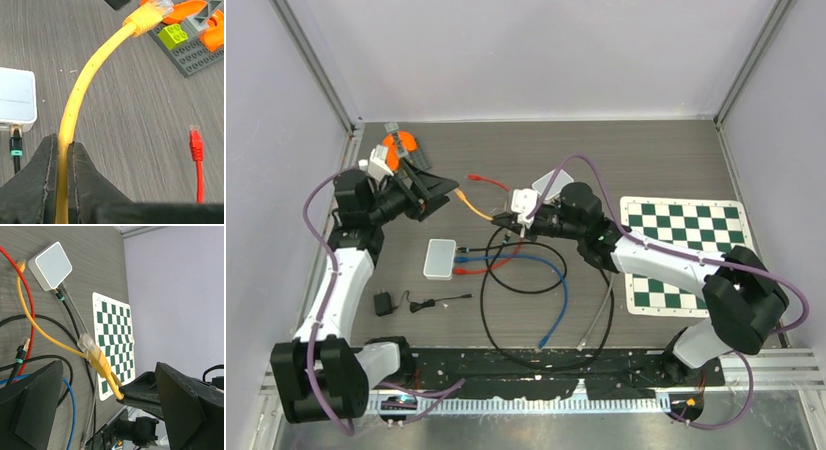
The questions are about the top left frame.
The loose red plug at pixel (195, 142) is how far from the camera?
46.8 cm
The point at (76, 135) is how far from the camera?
41.0 cm
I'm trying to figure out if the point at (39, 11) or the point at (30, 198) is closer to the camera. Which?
the point at (30, 198)
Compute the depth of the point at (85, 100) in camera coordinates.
44.2 cm
